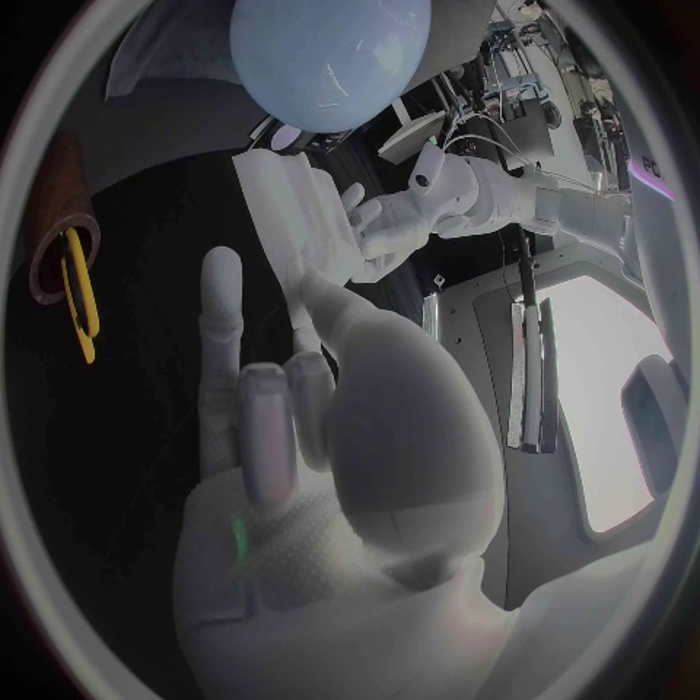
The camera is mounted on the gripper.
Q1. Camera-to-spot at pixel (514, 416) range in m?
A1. About 0.388 metres

